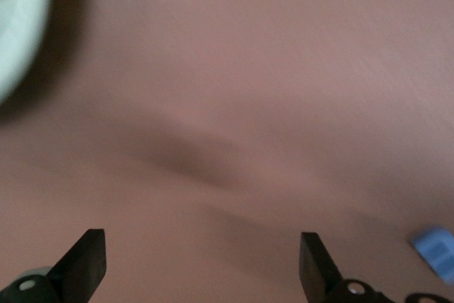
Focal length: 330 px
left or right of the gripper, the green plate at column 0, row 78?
Left
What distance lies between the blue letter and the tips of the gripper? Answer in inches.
6.8 inches
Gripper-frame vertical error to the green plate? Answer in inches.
Up by 3.4 inches
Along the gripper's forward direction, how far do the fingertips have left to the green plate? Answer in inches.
1.1 inches
